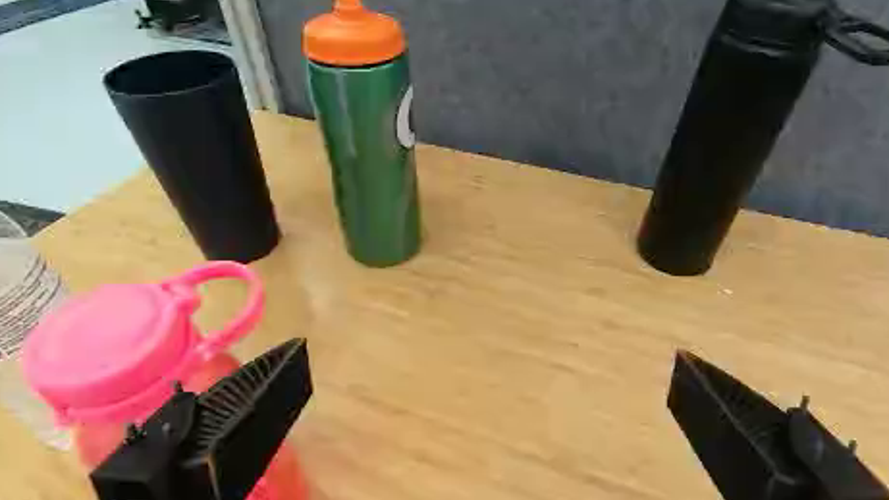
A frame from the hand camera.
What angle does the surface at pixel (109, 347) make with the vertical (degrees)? 80°.
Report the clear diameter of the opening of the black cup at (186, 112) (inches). 3.3 inches.
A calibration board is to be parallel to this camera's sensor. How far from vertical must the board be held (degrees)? 42°.
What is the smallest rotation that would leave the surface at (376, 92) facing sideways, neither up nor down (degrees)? 4°.
